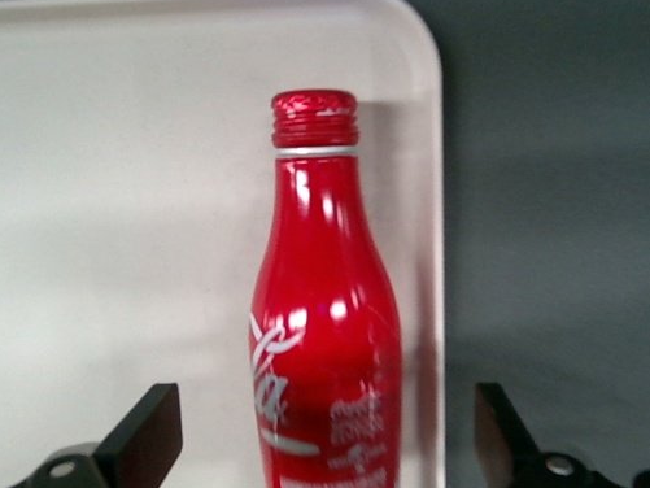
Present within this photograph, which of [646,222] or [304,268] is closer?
[304,268]

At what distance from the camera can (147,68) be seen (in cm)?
19.9

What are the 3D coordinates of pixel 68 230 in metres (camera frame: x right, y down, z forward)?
(-0.107, -0.006, 0.214)

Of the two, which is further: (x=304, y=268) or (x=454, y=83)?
(x=454, y=83)

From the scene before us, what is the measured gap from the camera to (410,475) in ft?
0.70

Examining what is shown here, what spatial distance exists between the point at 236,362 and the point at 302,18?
142 mm

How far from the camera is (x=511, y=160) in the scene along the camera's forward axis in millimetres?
190

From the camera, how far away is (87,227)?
0.699ft

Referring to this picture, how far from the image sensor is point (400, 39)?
185 millimetres

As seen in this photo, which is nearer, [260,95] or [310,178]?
[310,178]

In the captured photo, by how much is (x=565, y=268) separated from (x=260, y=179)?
12.7cm

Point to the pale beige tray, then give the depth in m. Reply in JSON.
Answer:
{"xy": [101, 235], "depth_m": 0.213}

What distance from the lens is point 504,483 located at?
109 millimetres

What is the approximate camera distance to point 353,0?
183 mm

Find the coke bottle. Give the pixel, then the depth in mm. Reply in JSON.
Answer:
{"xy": [323, 323], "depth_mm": 162}

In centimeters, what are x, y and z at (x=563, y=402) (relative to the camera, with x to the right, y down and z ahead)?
(9.9, 6.6, 20.4)

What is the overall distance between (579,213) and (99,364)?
0.687 ft

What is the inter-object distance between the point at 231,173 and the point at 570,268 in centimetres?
14.1

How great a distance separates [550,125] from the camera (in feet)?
0.61
